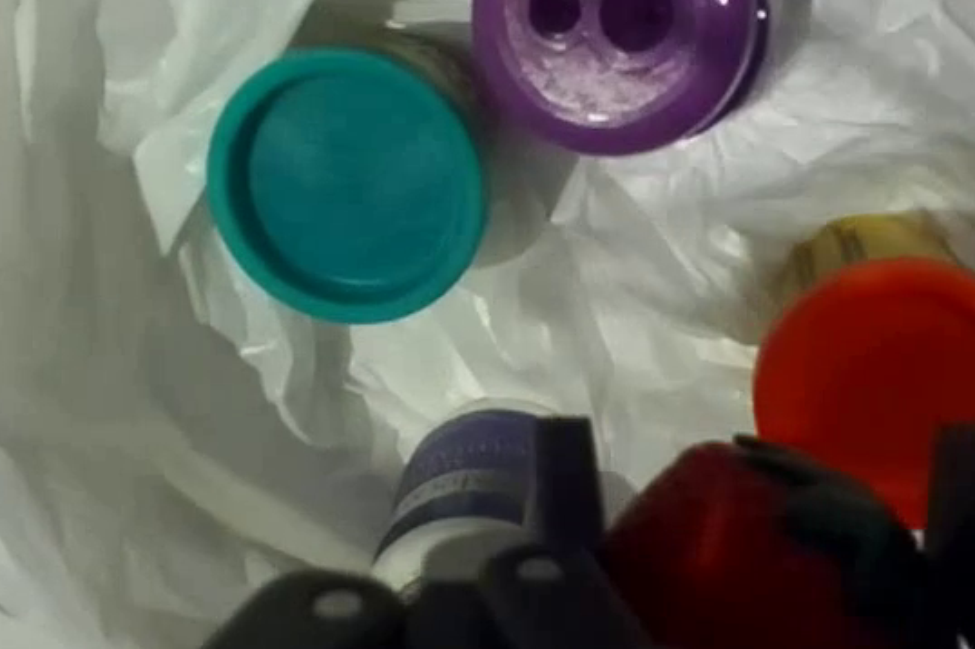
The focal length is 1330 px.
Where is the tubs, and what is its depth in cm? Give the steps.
Pixel: (352, 187)
Opposite edges: (207, 185), (484, 185)
Size in the image = 484 - 207 = 277 px
True size ≈ 5.0 cm
Distance from the camera = focal length × true size / size in the image = 1330 × 5.0 / 277 = 24.0 cm
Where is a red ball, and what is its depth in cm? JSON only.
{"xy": [738, 620], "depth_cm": 14.4}
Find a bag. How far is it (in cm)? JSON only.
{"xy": [957, 2], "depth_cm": 24.9}
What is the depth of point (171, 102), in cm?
24.2
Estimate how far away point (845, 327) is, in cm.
23.3
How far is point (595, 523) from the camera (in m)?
0.138
